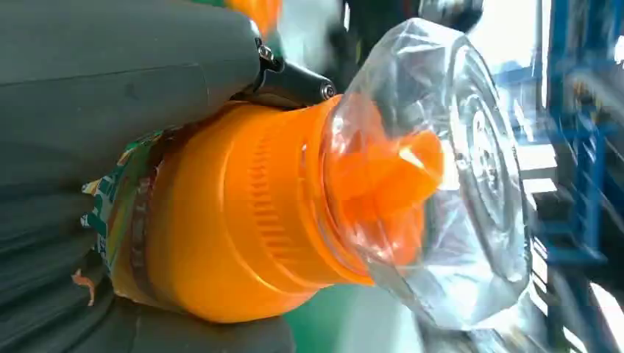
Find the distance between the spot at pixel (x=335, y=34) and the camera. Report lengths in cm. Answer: 101.5 cm
